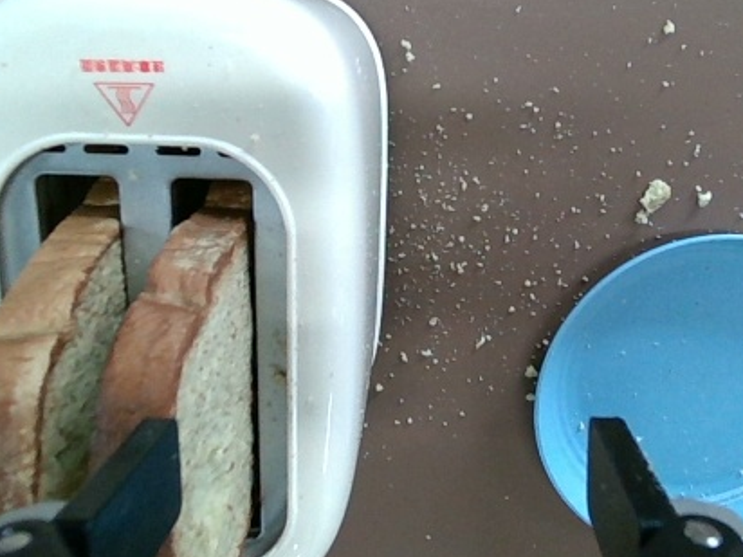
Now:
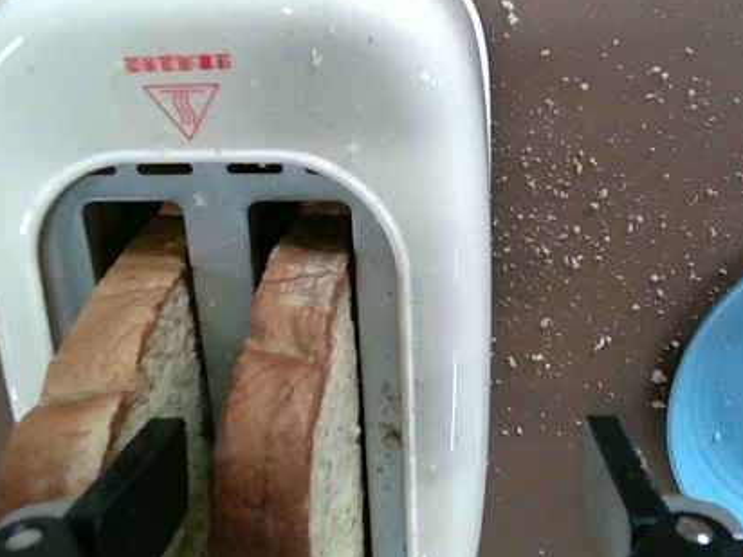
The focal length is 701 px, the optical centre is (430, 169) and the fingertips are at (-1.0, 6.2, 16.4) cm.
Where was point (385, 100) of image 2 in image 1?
[281, 101]
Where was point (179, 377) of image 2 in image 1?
[101, 334]
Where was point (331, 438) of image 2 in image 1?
[206, 375]
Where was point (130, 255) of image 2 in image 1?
[70, 223]
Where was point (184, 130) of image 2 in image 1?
[124, 118]
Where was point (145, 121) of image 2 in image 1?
[93, 110]
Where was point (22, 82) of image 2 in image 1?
out of view
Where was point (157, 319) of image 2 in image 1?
[87, 281]
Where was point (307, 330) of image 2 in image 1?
[191, 286]
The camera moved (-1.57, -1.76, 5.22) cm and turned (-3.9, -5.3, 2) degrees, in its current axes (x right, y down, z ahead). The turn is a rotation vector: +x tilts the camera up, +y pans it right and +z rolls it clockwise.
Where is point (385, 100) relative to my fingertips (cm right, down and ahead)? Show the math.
Same point in image 1: (281, 101)
Lens distortion: small
With the camera's turn undone = (281, 101) rotated by (3.9, 5.3, -2) degrees = (344, 58)
Disparity in y = 58 - 100 = -42 px
Pixels from centre = 58 - 169 = -111 px
Depth = (focal length · move down - pixels from centre · move ahead) / disparity = (701 · (-1.76) - (-111) · 5.22) / (-42) = (-1233.76 - (-579.42)) / (-42) = -654.34 / (-42) = 15.6 cm
Right of the camera = (x - centre x) · depth / focal length = (385 - 430) · 15.6 / 701 = -1.0 cm
Down from the camera = (y - centre y) · depth / focal length = (100 - 169) · 15.6 / 701 = -1.5 cm
Offset = (right, down, depth) - fingertips = (-1.0, -1.5, 15.6) - (-1.0, 6.2, 16.4) = (0.0, -7.7, -0.8) cm
Between the fingers? no
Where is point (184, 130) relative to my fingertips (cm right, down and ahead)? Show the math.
Same point in image 1: (124, 118)
Lens distortion: small
With the camera's turn undone = (124, 118) rotated by (3.9, 5.3, -2) degrees = (194, 82)
Disparity in y = 82 - 130 = -48 px
Pixels from centre = 82 - 169 = -87 px
Depth = (focal length · move down - pixels from centre · move ahead) / disparity = (701 · (-1.76) - (-87) · 5.22) / (-48) = (-1233.76 - (-454.14)) / (-48) = -779.62 / (-48) = 16.2 cm
Right of the camera = (x - centre x) · depth / focal length = (184 - 430) · 16.2 / 701 = -5.7 cm
Down from the camera = (y - centre y) · depth / focal length = (130 - 169) · 16.2 / 701 = -0.9 cm
Offset = (right, down, depth) - fingertips = (-5.7, -0.9, 16.2) - (-1.0, 6.2, 16.4) = (-4.7, -7.1, -0.2) cm
Between the fingers? no
